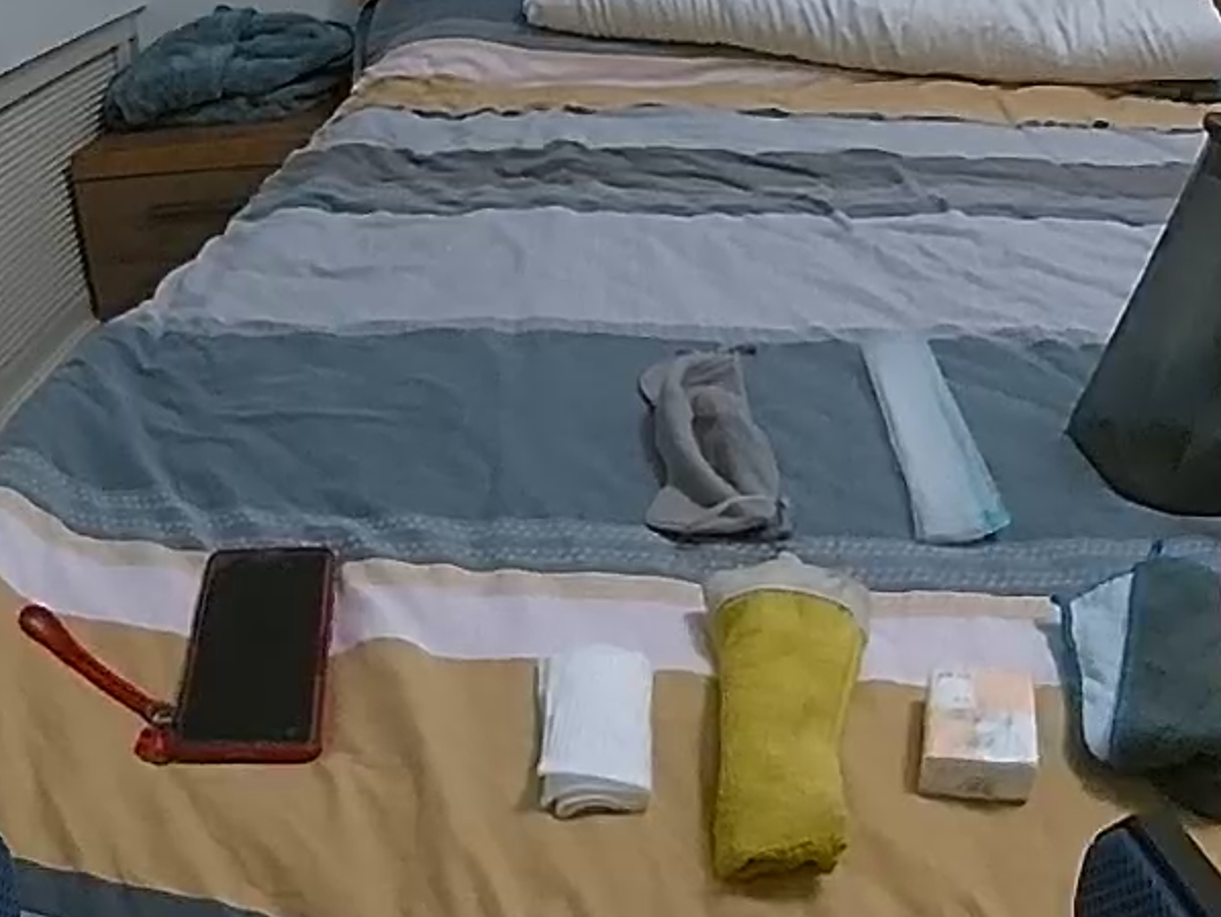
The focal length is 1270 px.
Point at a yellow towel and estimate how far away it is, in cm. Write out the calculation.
Pixel: (783, 625)
Endpoints: (715, 721), (842, 719)
Apparent size = sqrt((842 - 715)^2 + (721 - 719)^2) = 127 px
True size: about 4.2 cm
Distance from the camera = focal length * true size / apparent size = 1270 * 4.2 / 127 = 42.0 cm
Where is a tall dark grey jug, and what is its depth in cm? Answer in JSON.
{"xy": [1191, 405], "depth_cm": 53.9}
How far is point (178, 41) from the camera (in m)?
1.754
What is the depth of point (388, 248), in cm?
87.6
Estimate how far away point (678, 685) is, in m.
0.436
